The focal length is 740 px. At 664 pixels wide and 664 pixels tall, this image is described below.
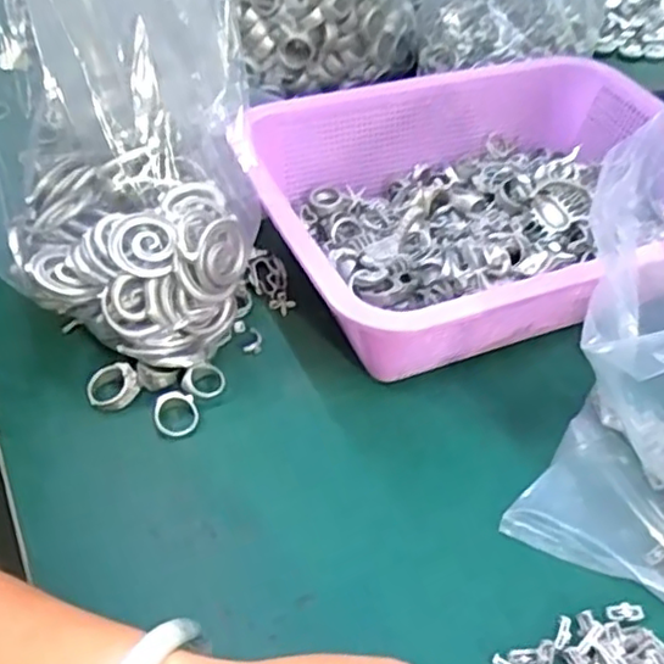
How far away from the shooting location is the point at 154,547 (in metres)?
0.348

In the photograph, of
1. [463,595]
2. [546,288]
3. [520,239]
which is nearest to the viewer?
[463,595]

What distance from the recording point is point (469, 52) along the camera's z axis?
1.959ft

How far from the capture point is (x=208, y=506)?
366mm

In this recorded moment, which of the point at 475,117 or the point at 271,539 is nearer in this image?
the point at 271,539

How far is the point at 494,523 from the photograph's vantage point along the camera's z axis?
0.364 m

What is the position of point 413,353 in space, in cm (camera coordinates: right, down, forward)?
(4.4, 1.2, 39.5)

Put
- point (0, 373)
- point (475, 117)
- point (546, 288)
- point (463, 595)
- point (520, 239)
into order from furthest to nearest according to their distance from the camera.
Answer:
1. point (475, 117)
2. point (520, 239)
3. point (0, 373)
4. point (546, 288)
5. point (463, 595)

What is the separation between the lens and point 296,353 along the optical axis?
0.446 m

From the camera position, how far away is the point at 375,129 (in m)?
0.521

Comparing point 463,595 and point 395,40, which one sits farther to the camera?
point 395,40

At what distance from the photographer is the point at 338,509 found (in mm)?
368

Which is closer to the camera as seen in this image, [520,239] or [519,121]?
[520,239]

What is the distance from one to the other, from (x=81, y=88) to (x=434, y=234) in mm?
242

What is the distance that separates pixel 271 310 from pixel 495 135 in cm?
23.1

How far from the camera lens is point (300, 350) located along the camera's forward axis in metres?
0.452

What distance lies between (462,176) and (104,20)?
0.891 ft

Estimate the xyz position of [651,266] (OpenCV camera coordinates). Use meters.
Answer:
(0.169, -0.035, 0.388)

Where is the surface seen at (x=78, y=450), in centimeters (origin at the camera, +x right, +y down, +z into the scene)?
(-13.4, 6.3, 38.9)

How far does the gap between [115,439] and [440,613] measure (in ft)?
0.625

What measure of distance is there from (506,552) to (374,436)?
0.093 m

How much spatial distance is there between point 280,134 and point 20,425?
0.245 meters

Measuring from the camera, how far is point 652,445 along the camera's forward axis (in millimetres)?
389
